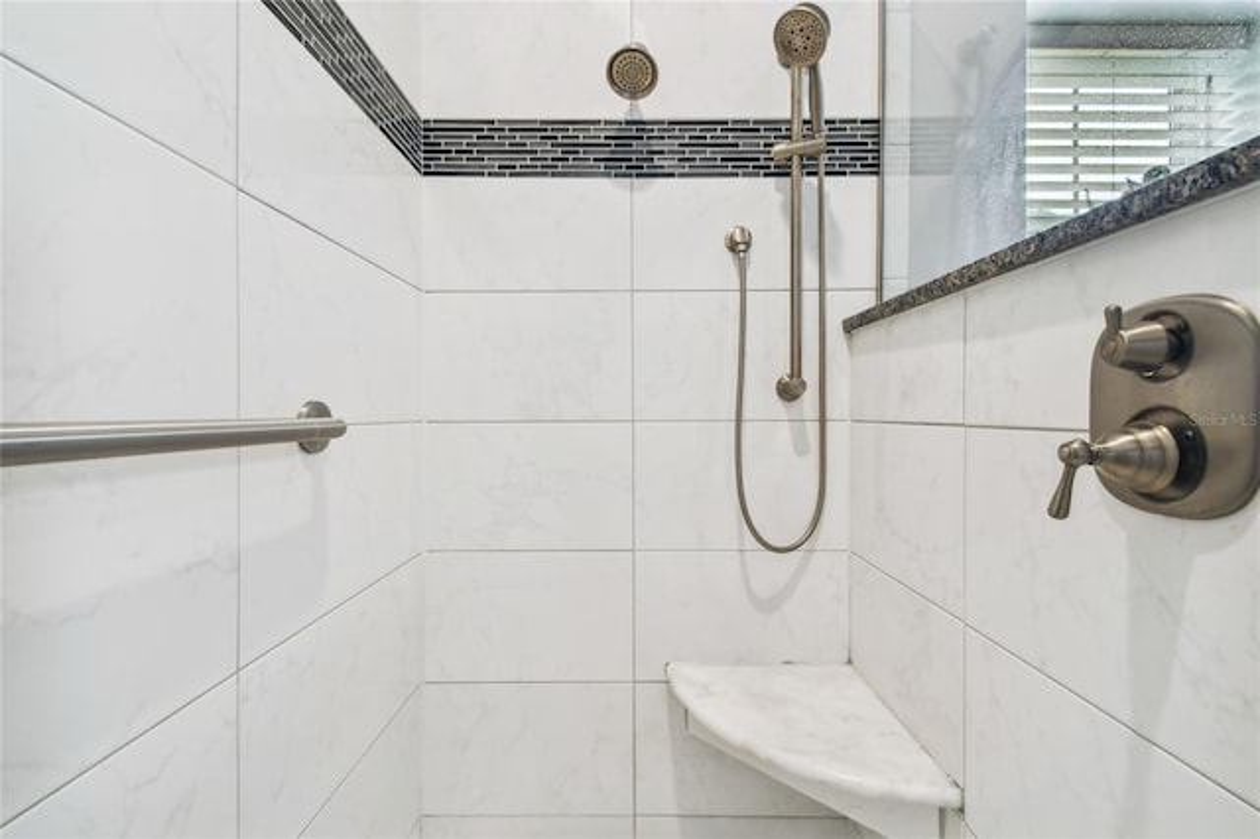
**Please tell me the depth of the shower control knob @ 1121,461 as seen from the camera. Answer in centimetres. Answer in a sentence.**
The camera depth at the shower control knob @ 1121,461 is 71 cm.

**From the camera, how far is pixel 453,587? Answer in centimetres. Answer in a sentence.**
In this image, the depth of pixel 453,587 is roughly 162 cm.

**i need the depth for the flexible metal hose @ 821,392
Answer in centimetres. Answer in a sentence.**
The flexible metal hose @ 821,392 has a depth from the camera of 159 cm.

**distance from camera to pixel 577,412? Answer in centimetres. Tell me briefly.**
Measured from the camera, pixel 577,412 is 162 cm away.

